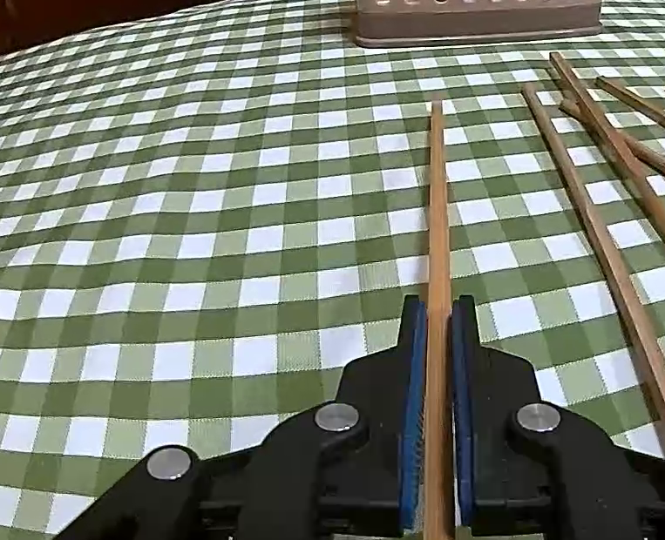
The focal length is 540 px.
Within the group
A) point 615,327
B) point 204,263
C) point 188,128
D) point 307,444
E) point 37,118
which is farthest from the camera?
point 37,118

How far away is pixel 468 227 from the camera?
20.5 cm

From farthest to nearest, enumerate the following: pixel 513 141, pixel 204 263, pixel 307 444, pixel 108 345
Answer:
pixel 513 141, pixel 204 263, pixel 108 345, pixel 307 444

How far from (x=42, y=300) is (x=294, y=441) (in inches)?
6.66

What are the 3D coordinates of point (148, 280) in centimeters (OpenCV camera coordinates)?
(-7.3, 0.6, 20.3)

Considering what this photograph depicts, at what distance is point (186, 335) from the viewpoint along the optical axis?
18.3 cm

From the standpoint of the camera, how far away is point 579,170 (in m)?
0.223

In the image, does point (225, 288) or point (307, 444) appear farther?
point (225, 288)

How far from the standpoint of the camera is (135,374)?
0.174 meters

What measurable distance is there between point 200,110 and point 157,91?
50 mm

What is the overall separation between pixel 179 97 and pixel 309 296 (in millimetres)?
187

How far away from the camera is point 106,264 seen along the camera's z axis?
0.697 feet

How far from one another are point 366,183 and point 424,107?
7.1 centimetres

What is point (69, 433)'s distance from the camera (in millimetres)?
159

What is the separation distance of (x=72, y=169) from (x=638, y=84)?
0.336m

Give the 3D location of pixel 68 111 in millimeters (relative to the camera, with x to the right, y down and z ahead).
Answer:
(-181, -95, 318)

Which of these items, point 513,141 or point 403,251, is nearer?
point 403,251

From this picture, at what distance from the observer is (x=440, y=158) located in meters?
0.212

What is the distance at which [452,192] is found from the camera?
0.729 ft

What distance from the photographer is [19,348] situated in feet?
0.605

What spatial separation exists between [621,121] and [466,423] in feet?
0.770

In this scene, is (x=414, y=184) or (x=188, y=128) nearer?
(x=414, y=184)

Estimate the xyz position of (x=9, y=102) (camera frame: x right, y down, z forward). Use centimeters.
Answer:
(-25.9, -11.4, 35.0)
